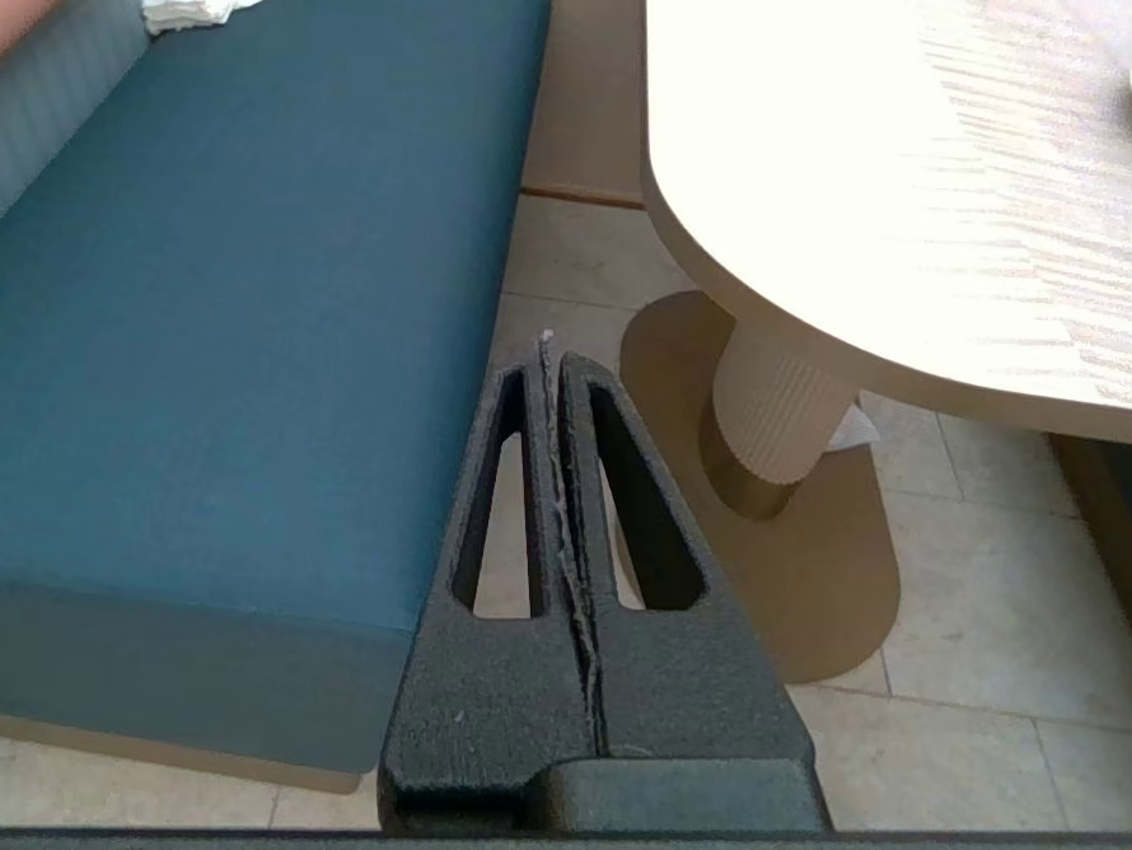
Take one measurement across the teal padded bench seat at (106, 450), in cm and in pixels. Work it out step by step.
Real size ≈ 86.7 cm
Opposite edges: (54, 722), (188, 31)
Size in pixels = √((188 - 54)² + (722 - 31)²) = 704 px
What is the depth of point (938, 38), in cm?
57.2
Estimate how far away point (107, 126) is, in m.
0.974
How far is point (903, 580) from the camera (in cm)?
119.3
